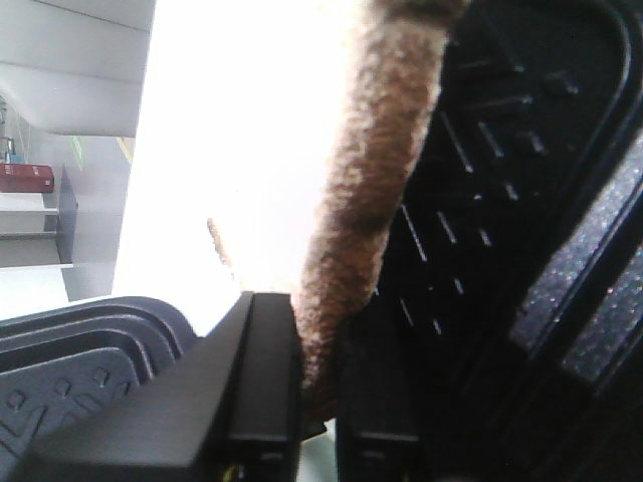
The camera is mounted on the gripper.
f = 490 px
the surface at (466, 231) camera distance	0.116 m
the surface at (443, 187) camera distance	0.121 m
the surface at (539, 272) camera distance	0.101 m
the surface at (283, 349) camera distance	0.092 m
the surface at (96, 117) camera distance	1.050 m
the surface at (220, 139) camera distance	0.352 m
